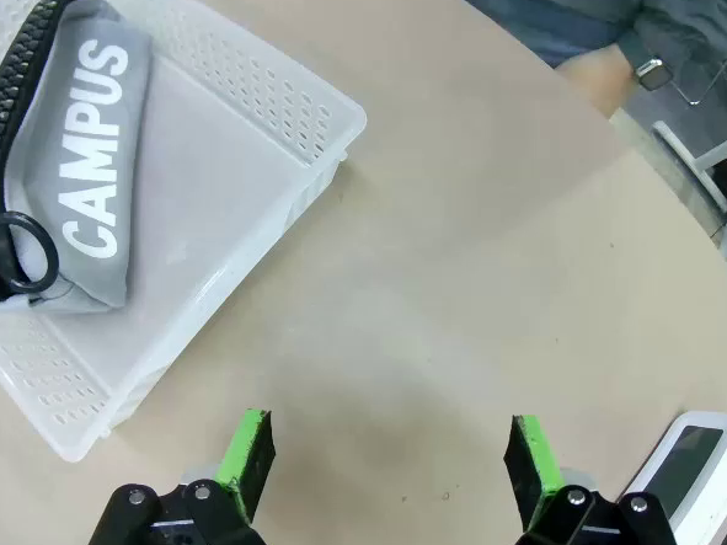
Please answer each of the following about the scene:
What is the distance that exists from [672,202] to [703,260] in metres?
0.047

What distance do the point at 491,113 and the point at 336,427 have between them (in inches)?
8.51

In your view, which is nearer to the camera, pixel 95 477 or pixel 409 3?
pixel 95 477

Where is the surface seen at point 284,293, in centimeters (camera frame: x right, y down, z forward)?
(-4.4, 1.2, 24.8)

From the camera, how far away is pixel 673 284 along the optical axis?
250mm

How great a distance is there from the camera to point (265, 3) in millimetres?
297

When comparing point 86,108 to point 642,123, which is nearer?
point 86,108

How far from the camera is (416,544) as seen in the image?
218 mm

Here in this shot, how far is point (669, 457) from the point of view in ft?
0.708

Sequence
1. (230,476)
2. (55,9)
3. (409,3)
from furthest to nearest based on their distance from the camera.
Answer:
1. (409,3)
2. (55,9)
3. (230,476)

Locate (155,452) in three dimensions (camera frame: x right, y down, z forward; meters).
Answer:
(-0.122, 0.105, 0.230)

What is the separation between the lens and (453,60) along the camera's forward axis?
28.3 cm

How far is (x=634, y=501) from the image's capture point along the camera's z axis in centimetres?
8.8

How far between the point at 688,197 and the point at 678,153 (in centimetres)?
13.9

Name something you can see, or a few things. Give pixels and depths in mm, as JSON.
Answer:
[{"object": "basket", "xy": [321, 99], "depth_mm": 207}, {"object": "pencil case", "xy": [91, 154], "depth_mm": 230}]

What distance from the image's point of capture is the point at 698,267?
0.253 m

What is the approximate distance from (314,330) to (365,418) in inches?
2.21

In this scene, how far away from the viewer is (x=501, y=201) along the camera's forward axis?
0.261 m
